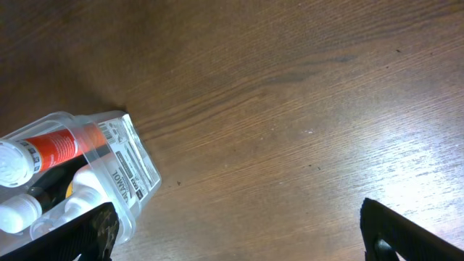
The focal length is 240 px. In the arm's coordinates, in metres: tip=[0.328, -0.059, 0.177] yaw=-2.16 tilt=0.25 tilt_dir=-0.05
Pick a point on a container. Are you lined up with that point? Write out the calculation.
Container: at (110, 123)
Where the gripper would land: (251, 124)
Offset right in the image: about -0.149 m
Offset up in the image: about 0.005 m
Image right, in the arm's axes = (cos(yaw), sin(yaw)) = (cos(-2.16), sin(-2.16)) = (-0.556, -0.831)
Image up, in the arm's axes = (-sin(yaw), cos(yaw)) = (0.831, -0.556)
Move = offset right * image right + offset up * image up = -0.149 * (-0.556, -0.831) + 0.005 * (0.831, -0.556) = (0.087, 0.121) m
Target = tip + move = (0.328, -0.059) + (0.087, 0.121) = (0.415, 0.062) m
Distance to move = sqrt(0.087^2 + 0.121^2) = 0.149 m
Lined up (within 0.02 m)? 0.149 >= 0.02, so no
